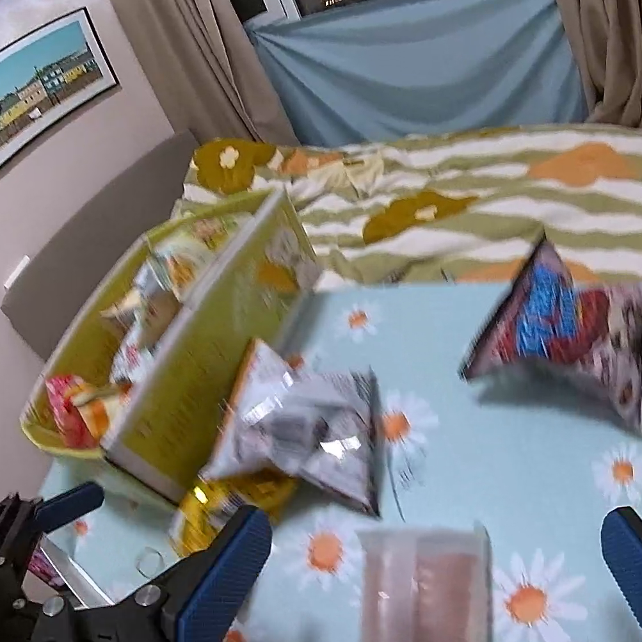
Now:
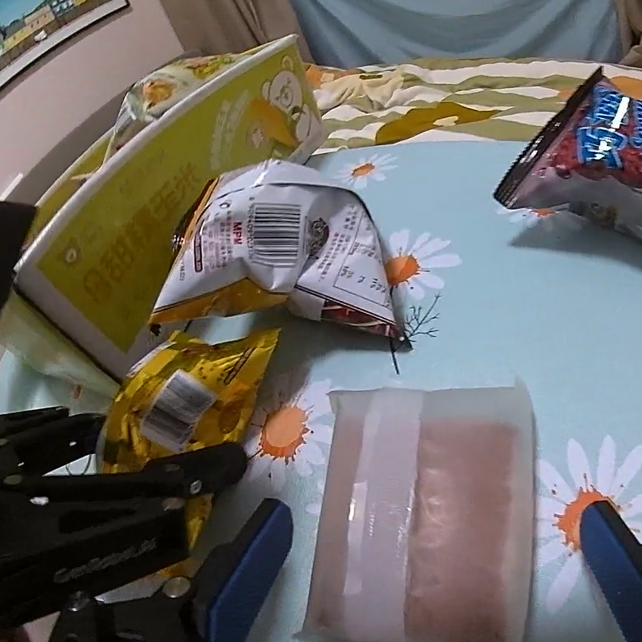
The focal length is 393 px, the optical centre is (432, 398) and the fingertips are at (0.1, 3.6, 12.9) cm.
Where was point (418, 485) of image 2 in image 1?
[417, 591]
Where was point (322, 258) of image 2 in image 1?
[322, 452]
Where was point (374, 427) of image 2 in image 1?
[389, 560]
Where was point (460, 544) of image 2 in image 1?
[443, 624]
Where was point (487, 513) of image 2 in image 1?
[458, 606]
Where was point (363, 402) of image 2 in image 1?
[380, 543]
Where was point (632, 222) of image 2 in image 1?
[565, 378]
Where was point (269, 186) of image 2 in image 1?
[283, 404]
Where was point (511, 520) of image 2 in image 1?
[472, 609]
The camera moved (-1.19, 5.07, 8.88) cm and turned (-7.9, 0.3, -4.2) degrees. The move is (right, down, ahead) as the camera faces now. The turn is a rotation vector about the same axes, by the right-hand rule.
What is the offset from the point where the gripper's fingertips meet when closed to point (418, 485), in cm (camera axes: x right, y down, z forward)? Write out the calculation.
Same point in image 1: (417, 591)
Lens distortion: too large to triangulate
Depth ≈ 11.8 cm
Right of the camera = (x - centre x) × depth / focal length = (418 - 432) × 11.8 / 393 = -0.4 cm
Down from the camera = (y - centre y) × depth / focal length = (485 - 398) × 11.8 / 393 = 2.6 cm
Offset = (right, down, depth) - fingertips = (-0.4, 2.6, 11.8) - (0.1, 3.6, 12.9) = (-0.5, -1.0, -1.1) cm
Between the fingers? maybe
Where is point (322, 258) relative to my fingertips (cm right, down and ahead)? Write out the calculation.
Same point in image 1: (322, 452)
Lens distortion: too large to triangulate
Depth ≈ 16.2 cm
Right of the camera ≈ -4.9 cm
Down from the camera ≈ -6.2 cm
Offset = (right, down, depth) - fingertips = (-4.9, -6.2, 16.2) - (0.1, 3.6, 12.9) = (-5.0, -9.8, 3.3) cm
Between the fingers? no
